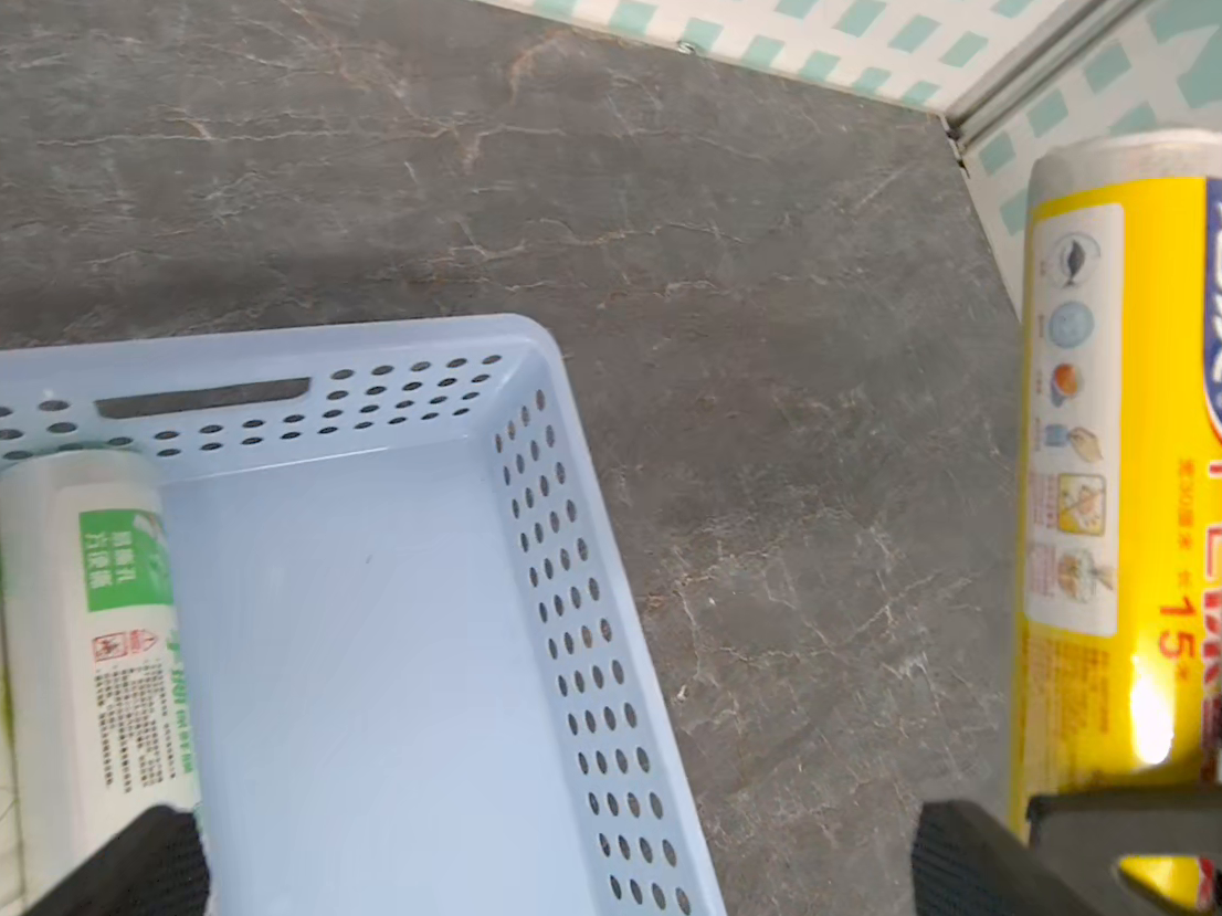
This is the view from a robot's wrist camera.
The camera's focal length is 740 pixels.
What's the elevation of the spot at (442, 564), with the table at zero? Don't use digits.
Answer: Zero centimetres.
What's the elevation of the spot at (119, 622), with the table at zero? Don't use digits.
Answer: Five centimetres.
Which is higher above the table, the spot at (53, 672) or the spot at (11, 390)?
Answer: The spot at (11, 390).
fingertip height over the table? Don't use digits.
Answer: Twenty-two centimetres.
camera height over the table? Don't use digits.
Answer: Thirty-two centimetres.
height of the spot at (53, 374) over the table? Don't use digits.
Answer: Eight centimetres.
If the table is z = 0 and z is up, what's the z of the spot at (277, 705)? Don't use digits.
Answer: Zero centimetres.
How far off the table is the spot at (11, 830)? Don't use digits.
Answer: Four centimetres.
